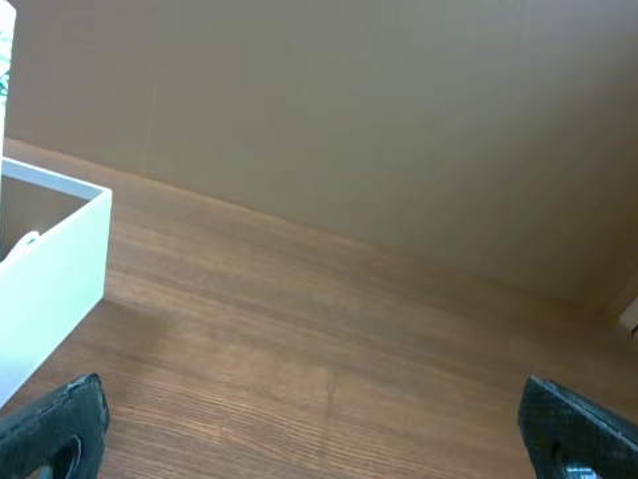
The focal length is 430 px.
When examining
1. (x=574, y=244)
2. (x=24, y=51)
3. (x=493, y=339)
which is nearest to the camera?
(x=493, y=339)

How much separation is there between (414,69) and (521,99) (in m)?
0.143

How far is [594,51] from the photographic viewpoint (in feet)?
1.677

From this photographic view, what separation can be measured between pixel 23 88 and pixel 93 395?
0.628 meters

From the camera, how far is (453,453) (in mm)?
331

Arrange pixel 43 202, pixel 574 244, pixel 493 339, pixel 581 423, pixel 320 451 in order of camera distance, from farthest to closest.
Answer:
pixel 574 244
pixel 493 339
pixel 43 202
pixel 320 451
pixel 581 423

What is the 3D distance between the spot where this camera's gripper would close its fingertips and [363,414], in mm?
268

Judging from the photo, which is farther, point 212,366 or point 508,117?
point 508,117

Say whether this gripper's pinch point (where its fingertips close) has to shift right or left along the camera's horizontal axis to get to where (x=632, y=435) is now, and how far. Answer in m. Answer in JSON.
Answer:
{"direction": "right", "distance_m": 0.048}

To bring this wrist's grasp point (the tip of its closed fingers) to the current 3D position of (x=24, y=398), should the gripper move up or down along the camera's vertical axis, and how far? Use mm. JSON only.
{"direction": "down", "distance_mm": 64}

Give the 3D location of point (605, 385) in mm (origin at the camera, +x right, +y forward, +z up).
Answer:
(327, 483, -166)

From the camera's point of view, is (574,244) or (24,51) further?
(574,244)

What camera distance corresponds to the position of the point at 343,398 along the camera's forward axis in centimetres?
34.8

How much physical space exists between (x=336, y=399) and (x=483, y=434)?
5.04 inches

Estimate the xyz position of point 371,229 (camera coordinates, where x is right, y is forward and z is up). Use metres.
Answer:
(0.077, 0.629, 0.015)

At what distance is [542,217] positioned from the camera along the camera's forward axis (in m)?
0.609

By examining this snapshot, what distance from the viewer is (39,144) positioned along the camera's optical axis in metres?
0.594

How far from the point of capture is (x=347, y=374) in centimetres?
37.5

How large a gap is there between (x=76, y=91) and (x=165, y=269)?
30.6cm

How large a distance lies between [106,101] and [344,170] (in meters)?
0.327

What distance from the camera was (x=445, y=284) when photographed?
1.945 feet

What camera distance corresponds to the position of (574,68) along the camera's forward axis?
20.52 inches

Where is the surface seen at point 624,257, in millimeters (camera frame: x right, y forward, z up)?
(455, 631, -27)

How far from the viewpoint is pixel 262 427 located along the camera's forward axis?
0.301 metres

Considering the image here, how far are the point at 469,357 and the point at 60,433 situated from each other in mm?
438

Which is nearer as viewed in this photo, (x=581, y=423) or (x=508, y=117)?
(x=581, y=423)

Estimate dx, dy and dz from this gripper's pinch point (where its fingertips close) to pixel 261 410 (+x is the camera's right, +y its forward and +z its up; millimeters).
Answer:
(-43, 220, -90)
